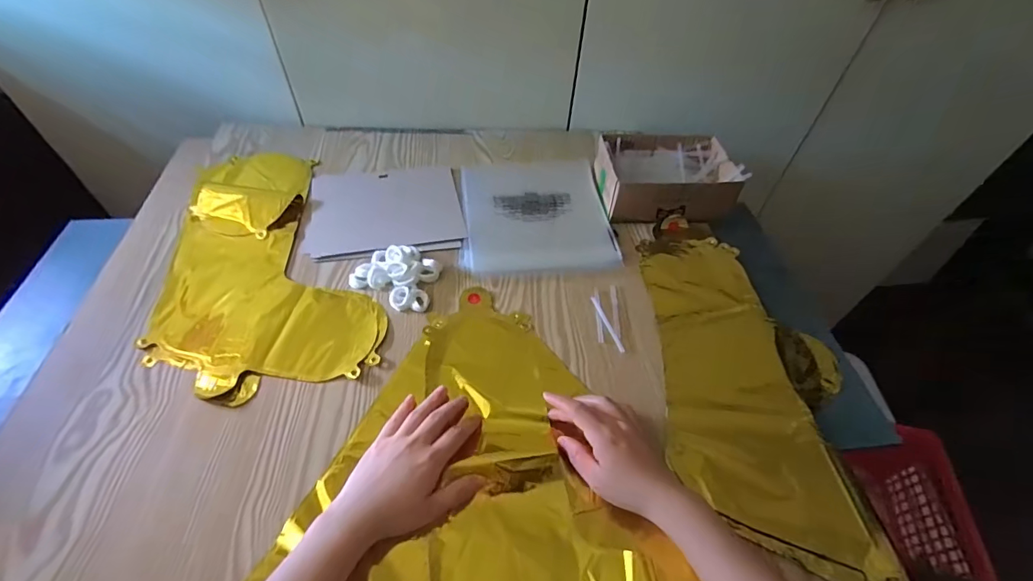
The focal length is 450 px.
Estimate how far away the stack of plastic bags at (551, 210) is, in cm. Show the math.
Opposite edges: (465, 253), (621, 253)
Actual size ≈ 22.7 cm
Size in the image = 621 - 465 = 156 px
Distance = focal length * actual size / size in the image = 450 * 22.7 / 156 = 65.5 cm
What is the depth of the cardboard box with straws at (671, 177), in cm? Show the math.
Opposite edges: (594, 176), (750, 176)
Actual size ≈ 23.7 cm
Size in the image = 750 - 594 = 156 px
Distance = focal length * actual size / size in the image = 450 * 23.7 / 156 = 68.4 cm
